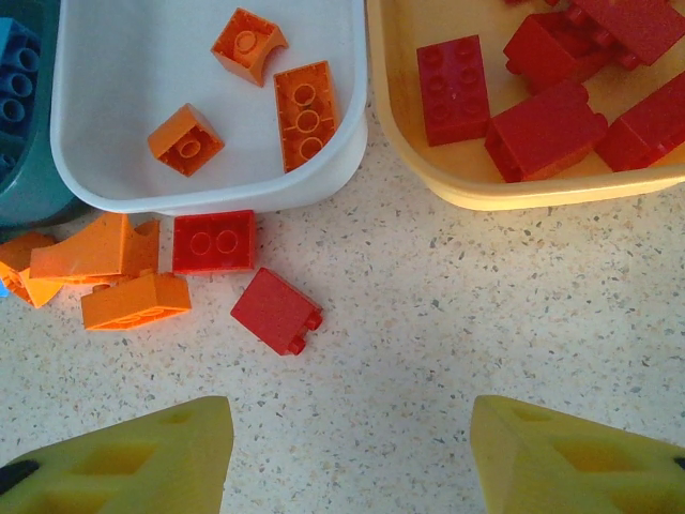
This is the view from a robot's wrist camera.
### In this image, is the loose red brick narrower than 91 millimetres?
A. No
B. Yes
B

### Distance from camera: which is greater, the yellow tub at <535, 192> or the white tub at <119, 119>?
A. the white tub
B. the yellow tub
A

